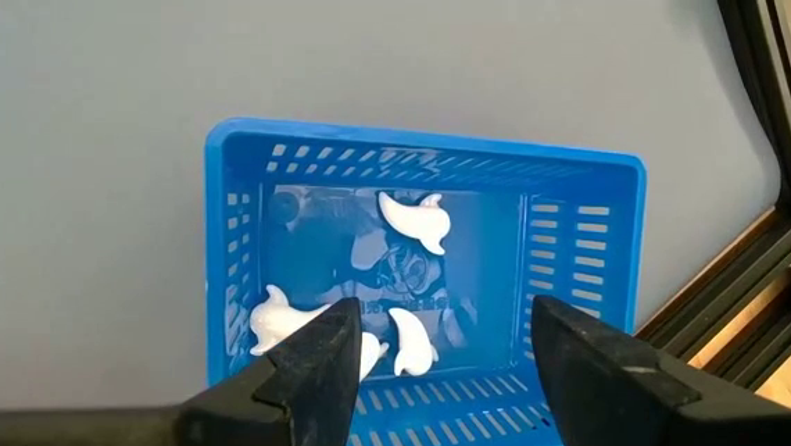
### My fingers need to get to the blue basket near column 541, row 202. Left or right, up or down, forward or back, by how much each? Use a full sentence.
The end effector reaches the blue basket with its fingertips after moving 5.4 cm to the right, 0.1 cm up and 10.9 cm forward.

